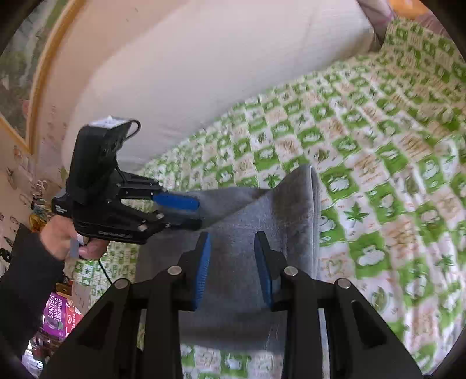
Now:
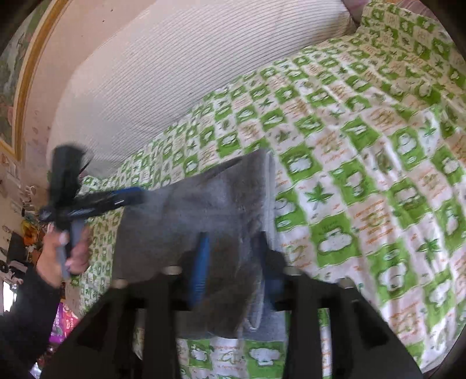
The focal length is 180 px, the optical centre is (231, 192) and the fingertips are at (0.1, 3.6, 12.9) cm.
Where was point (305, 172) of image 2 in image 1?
[343, 192]
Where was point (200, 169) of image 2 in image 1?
[236, 181]
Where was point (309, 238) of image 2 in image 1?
[348, 254]
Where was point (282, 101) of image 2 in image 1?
[318, 119]
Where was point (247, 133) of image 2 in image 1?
[286, 149]
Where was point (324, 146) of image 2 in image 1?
[362, 168]
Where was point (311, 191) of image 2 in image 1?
[349, 210]
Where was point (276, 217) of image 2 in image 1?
[319, 233]
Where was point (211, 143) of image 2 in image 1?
[247, 155]
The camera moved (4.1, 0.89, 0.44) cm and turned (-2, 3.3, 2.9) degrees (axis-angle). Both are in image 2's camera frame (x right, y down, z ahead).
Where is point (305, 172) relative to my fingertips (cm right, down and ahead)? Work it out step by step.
In image 1: (343, 192)
Lens distortion: too large to triangulate
Depth ≈ 18.3 cm
Right of the camera ≈ 8.0 cm
Down from the camera ≈ -2.2 cm
From the fingertips = (right, down, depth) - fingertips = (8.0, -2.2, 18.3) - (0.1, 3.6, 12.9) = (7.9, -5.8, 5.4) cm
Between the fingers? no
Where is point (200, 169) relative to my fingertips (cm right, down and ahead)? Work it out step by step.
In image 1: (236, 181)
Lens distortion: small
Corrected for the turn = (236, 181) rotated by (2, -3.3, -2.9) degrees = (225, 175)
Parallax in x = 225 - 200 = 25 px
Pixels from centre = 225 - 231 = -6 px
Depth = (focal length · move right - pixels from centre · move ahead) / parallax = (180 · 4.1 - (-6) · 0.44) / 25 = (738 - (-2.64)) / 25 = 740.64 / 25 = 29.6 cm
Right of the camera ≈ -5.2 cm
Down from the camera ≈ -3.9 cm
From the fingertips = (right, down, depth) - fingertips = (-5.2, -3.9, 29.6) - (0.1, 3.6, 12.9) = (-5.3, -7.5, 16.7) cm
Between the fingers? no
